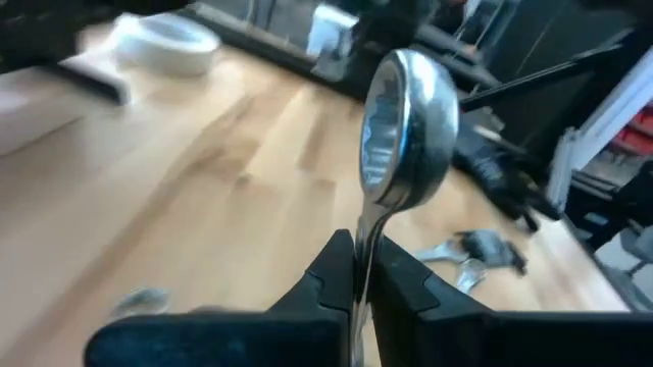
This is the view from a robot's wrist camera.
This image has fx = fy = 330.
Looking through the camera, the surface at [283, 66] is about 567 millimeters away.
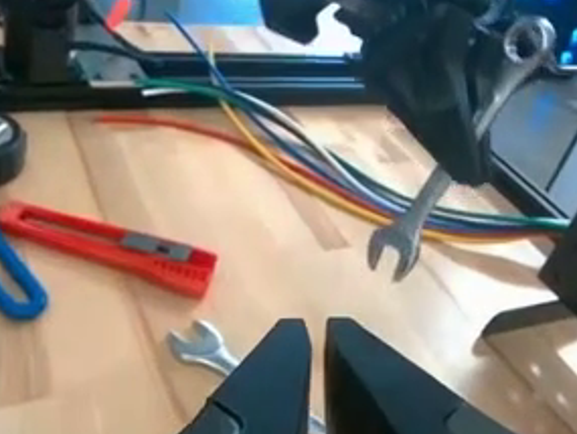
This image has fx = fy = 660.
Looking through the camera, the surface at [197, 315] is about 392 millimeters away.
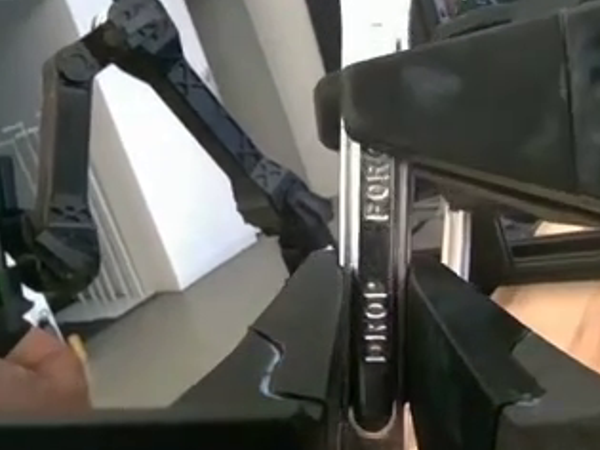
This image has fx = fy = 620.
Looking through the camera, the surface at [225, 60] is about 4370 millimeters away.
